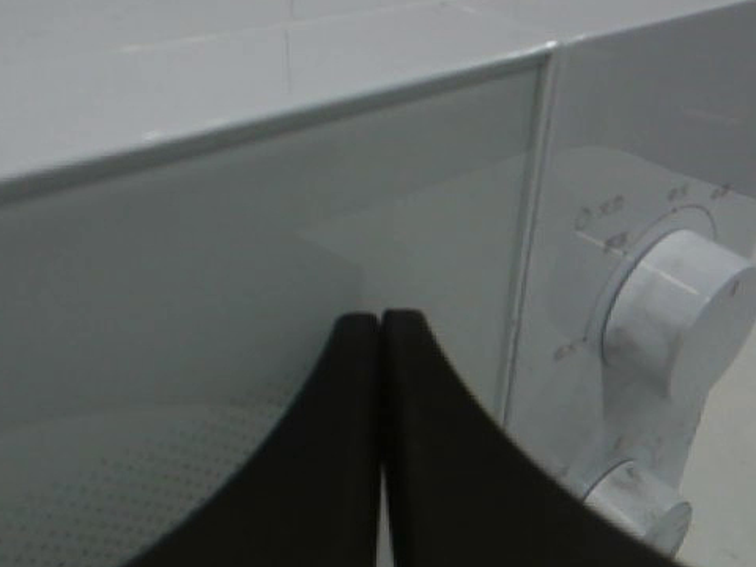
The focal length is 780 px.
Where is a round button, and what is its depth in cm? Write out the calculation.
Location: (687, 303)
Opposite edges: (647, 381), (718, 244)
Span in the image = √((718 - 647)² + (381 - 244)²) = 154 px
Real span ≈ 3.3 cm
Depth = focal length × real span / span in the image = 780 × 3.3 / 154 = 16.7 cm
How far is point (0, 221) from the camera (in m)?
0.082
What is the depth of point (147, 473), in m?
0.107
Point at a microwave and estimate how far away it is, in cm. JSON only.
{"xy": [214, 111], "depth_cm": 9.7}
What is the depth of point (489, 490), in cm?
7.1
